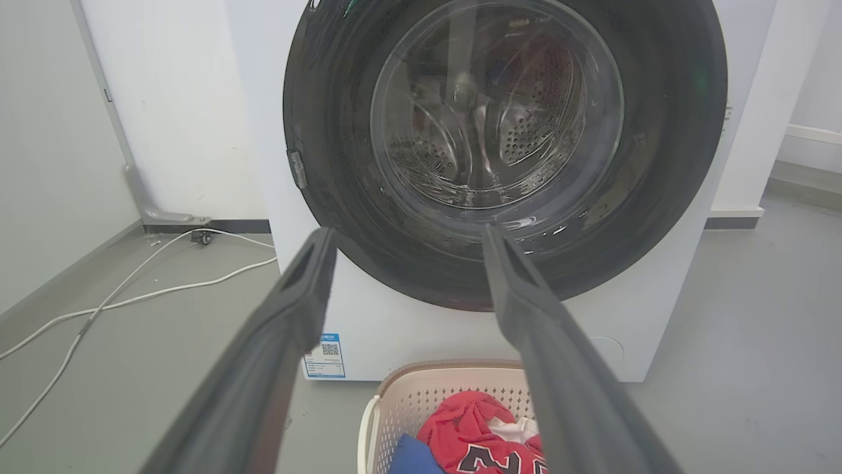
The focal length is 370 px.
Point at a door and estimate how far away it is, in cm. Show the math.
Location: (324, 100)
Edges: (285, 131), (721, 131)
Span in the image = 721 - 285 = 436 px
Real span ≈ 48.6 cm
Distance = focal length * real span / span in the image = 370 * 48.6 / 436 = 41.2 cm
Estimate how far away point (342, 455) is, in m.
0.573
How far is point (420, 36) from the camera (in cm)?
41.6
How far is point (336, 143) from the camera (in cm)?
44.2
